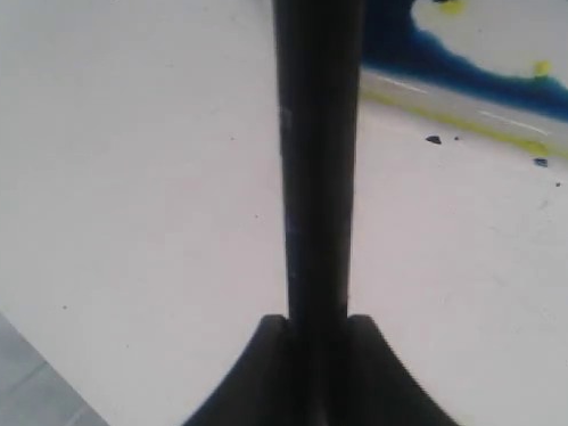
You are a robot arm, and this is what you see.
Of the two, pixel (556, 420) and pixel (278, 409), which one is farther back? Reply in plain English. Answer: It's pixel (556, 420).
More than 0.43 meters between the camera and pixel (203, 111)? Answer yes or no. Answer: No.
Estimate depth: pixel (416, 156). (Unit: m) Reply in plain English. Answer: It's 0.209 meters away.
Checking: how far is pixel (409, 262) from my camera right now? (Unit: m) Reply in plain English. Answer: That's 0.235 meters.
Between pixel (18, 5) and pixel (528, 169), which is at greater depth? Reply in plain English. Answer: Looks like pixel (18, 5).
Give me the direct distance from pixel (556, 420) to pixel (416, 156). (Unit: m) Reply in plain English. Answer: Straight line: 0.134 meters.
